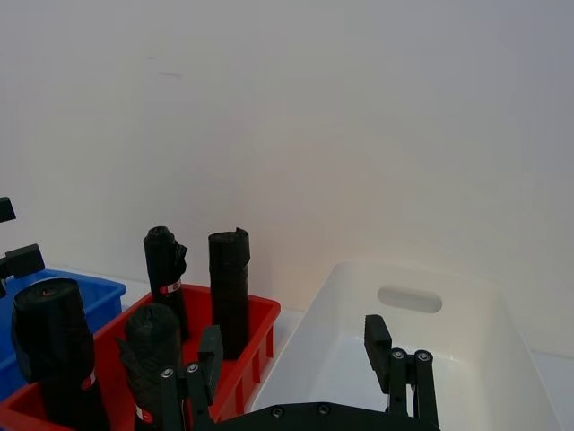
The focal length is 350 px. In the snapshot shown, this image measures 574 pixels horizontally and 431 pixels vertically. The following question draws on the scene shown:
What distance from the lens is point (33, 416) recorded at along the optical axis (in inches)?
12.06

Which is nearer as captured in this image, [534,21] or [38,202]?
[534,21]

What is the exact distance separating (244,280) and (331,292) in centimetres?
10.8

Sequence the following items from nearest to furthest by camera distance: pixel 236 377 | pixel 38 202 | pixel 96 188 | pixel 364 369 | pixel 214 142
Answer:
pixel 236 377
pixel 364 369
pixel 214 142
pixel 96 188
pixel 38 202

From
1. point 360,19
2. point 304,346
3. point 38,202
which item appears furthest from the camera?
point 38,202

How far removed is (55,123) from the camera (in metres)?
0.583

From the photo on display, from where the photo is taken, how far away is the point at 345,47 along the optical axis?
420 mm

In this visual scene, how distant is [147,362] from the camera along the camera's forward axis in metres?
0.247

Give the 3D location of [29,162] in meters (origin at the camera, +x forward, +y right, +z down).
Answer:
(0.624, -0.456, -0.094)

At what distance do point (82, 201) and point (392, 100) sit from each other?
21.07 inches

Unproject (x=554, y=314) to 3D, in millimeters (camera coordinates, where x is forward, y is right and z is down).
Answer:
(446, 344, 126)

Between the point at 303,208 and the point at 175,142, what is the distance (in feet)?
0.717

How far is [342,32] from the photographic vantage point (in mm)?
416

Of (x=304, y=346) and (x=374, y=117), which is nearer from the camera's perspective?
(x=304, y=346)

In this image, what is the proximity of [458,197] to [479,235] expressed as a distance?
0.057 metres

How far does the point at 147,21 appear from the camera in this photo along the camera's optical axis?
1.598ft

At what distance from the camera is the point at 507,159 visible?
404 millimetres

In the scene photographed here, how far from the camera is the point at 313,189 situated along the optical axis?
489 mm

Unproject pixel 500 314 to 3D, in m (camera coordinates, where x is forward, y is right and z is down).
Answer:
(0.402, 0.247, 0.113)

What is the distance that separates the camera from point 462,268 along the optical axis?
46.1cm

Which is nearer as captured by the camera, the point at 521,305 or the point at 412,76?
the point at 412,76

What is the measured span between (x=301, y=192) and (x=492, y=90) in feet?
0.841

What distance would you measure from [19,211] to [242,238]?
530mm
